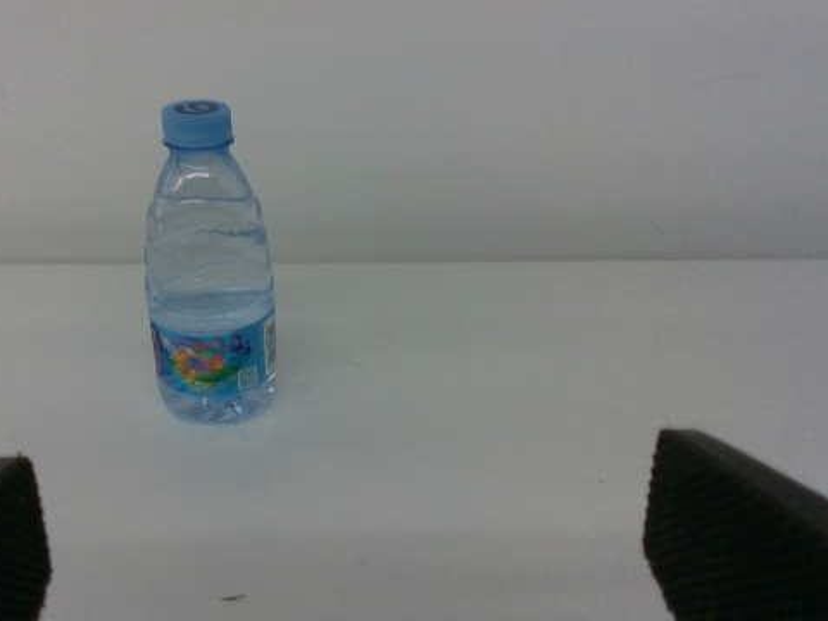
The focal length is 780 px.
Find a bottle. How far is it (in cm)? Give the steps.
Position in the image: (209, 268)
Endpoints: (201, 100), (215, 424)
Apparent size = sqrt((215 - 201)^2 + (424 - 100)^2) = 324 px
Actual size: about 16.0 cm
Depth = focal length * actual size / apparent size = 780 * 16.0 / 324 = 38.5 cm
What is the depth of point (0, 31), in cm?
55.9
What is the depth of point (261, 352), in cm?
39.2
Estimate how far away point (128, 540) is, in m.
0.354
